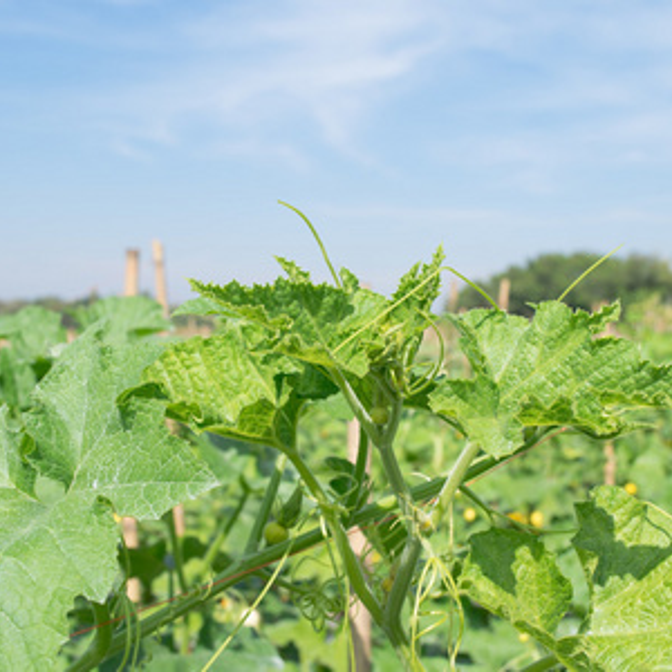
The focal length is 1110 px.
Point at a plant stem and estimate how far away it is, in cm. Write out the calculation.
Position in the image: (339, 538)
Endpoints: (294, 451), (381, 621)
Apparent size = √((381 − 294)² + (621 − 451)²) = 191 px
Actual size ≈ 11.9 cm
Distance from the camera = focal length × actual size ÷ apparent size = 1110 × 11.9 ÷ 191 = 69.2 cm
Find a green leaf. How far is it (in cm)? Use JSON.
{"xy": [554, 377], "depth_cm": 66.9}
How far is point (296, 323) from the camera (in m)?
0.626
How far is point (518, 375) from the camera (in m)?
0.674
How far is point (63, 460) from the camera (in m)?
0.708
